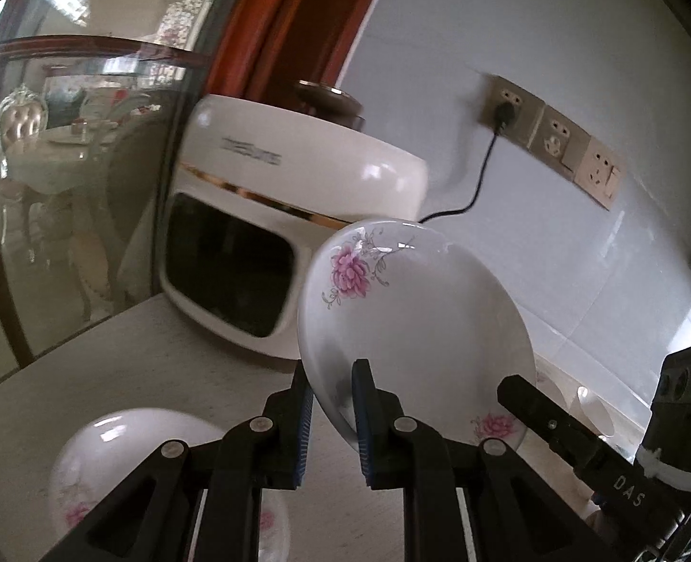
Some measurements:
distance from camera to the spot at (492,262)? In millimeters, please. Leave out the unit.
432
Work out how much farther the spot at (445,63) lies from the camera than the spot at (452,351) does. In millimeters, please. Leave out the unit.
172
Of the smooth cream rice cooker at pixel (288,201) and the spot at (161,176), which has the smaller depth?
smooth cream rice cooker at pixel (288,201)
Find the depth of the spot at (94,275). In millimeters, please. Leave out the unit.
339
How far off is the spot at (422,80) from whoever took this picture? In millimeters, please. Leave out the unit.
376
